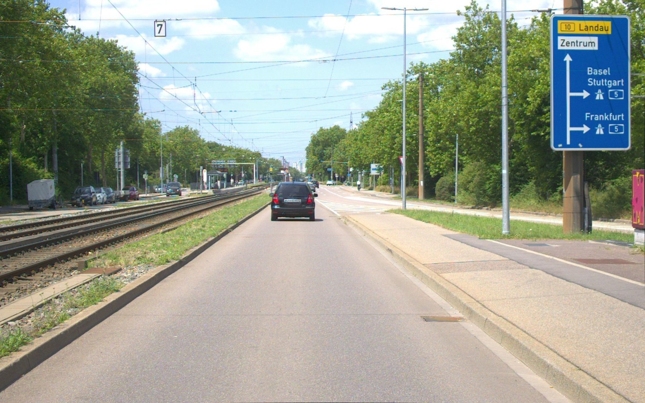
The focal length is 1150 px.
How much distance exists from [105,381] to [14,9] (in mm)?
67422

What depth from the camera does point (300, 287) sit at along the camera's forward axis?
16.7m

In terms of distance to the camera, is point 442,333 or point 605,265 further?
point 605,265

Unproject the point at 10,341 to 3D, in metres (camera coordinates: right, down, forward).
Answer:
(-2.61, 1.20, 9.69)

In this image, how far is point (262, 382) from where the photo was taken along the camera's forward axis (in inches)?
342

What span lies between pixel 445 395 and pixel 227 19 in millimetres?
22550

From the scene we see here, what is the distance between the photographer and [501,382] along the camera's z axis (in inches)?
347

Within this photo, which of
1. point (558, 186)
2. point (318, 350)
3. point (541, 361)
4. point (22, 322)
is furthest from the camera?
point (558, 186)

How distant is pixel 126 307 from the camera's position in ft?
44.2

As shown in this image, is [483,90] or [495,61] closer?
[483,90]

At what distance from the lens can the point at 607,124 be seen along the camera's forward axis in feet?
95.8

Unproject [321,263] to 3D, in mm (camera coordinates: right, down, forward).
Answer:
(29, 1223, 21526)

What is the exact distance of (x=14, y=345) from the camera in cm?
923

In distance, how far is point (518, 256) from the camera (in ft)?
65.5

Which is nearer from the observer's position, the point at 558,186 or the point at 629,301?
the point at 629,301

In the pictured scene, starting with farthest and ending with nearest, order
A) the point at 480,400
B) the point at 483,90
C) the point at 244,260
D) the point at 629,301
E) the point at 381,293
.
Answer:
the point at 483,90 → the point at 244,260 → the point at 381,293 → the point at 629,301 → the point at 480,400

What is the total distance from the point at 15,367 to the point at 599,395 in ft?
13.8

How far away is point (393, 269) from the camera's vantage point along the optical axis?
2008 cm

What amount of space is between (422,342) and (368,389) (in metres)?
2.62

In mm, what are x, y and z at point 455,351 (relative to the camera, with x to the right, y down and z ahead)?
(1223, 1385, 10410)

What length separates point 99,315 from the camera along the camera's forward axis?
11.9 metres

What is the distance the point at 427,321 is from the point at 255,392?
461 cm

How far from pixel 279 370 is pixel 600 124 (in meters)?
21.5
